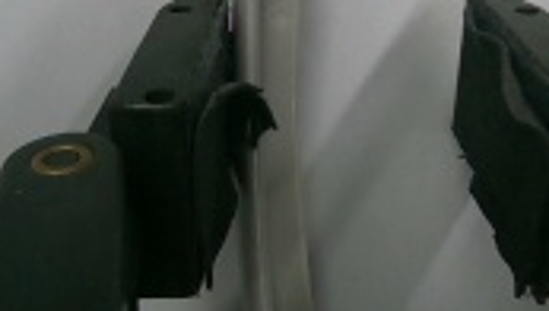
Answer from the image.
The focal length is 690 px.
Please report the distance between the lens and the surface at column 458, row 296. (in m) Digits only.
0.11
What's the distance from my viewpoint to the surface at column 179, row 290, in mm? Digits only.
82
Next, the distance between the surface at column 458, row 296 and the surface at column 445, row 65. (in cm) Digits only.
4
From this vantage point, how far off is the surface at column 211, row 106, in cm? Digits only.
8
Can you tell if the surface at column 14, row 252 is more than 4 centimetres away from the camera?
yes
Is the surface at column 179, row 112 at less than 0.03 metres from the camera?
no
